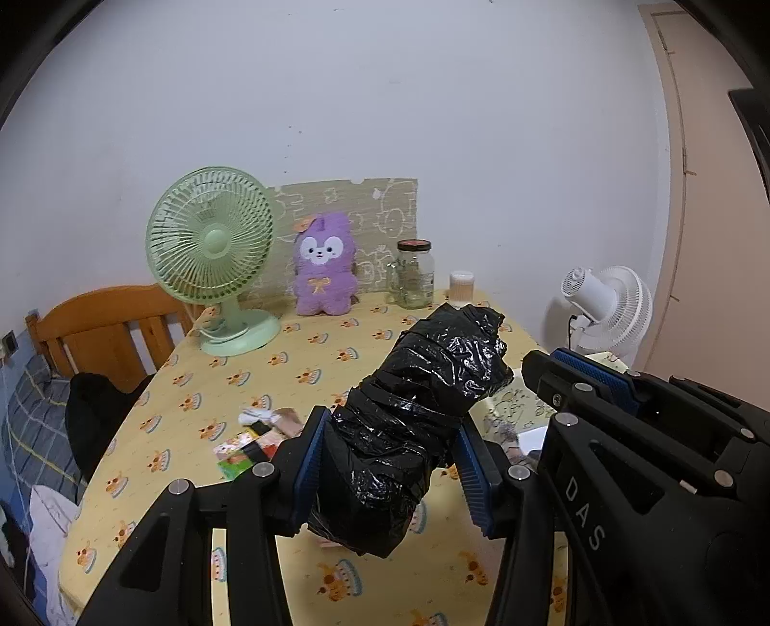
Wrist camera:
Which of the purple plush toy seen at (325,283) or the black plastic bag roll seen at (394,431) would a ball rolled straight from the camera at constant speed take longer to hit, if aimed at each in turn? the purple plush toy
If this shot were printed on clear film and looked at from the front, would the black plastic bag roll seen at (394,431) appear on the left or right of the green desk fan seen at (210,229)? right
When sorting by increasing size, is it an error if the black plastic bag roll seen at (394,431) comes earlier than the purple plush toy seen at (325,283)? no
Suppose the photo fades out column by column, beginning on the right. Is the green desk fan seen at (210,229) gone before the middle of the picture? no
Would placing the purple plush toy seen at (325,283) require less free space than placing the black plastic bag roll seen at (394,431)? no
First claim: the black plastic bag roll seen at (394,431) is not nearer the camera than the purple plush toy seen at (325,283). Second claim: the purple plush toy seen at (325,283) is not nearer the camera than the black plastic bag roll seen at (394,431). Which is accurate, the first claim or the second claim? the second claim
